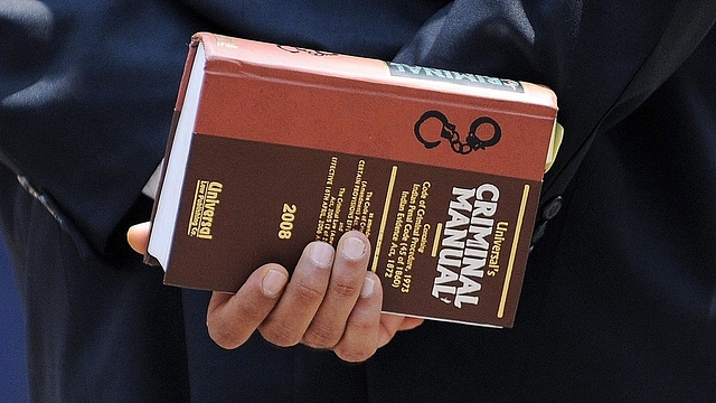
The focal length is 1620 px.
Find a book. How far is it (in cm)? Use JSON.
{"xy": [354, 174], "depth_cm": 92.4}
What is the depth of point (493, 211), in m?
0.95
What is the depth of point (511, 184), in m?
0.94
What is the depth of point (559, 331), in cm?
108.7
